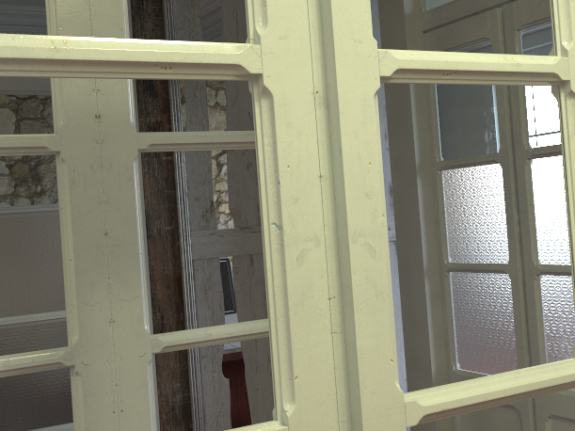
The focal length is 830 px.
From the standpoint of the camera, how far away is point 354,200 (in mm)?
1012

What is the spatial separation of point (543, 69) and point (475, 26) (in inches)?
87.3

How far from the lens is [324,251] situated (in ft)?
3.33

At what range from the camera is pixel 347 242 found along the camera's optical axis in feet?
3.30

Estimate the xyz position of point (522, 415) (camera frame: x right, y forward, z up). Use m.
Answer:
(0.90, 3.22, -0.76)

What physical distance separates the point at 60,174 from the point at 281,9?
877 millimetres

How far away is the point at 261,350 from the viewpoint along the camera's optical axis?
11.9ft

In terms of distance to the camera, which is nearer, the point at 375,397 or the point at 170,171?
the point at 375,397

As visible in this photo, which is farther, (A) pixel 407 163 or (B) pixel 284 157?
(A) pixel 407 163

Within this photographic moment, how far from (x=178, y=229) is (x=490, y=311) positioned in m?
1.31

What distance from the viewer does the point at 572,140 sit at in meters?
1.21

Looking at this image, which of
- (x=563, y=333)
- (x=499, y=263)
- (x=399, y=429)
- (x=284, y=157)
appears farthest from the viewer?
(x=499, y=263)

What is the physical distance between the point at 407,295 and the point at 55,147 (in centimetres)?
226

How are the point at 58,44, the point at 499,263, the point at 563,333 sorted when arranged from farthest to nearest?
the point at 499,263 > the point at 563,333 > the point at 58,44

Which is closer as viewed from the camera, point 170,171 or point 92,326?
point 92,326

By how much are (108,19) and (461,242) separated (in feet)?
6.92

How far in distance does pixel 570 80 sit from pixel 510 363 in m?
2.26

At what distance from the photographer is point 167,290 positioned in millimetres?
3416

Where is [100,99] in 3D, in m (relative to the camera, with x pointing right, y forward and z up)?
(-0.39, 1.74, 0.24)

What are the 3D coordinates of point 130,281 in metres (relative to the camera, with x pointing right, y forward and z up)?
(-0.33, 1.76, -0.14)

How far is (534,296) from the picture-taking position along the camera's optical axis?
313 cm

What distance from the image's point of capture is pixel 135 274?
1.76 m

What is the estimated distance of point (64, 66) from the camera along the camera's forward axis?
0.85 metres
